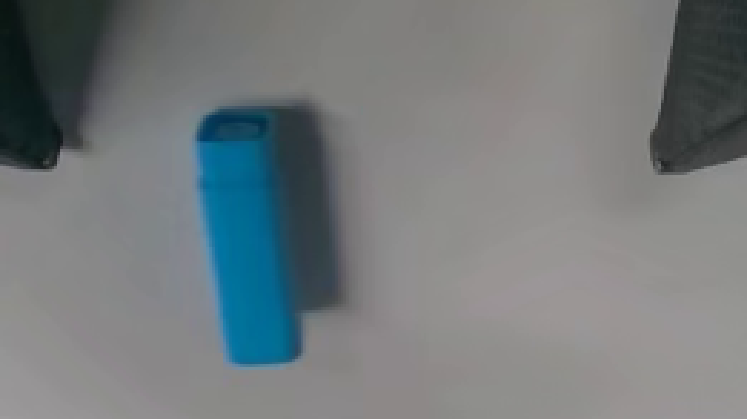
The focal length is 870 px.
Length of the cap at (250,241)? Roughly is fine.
About 0.03 m, I think.
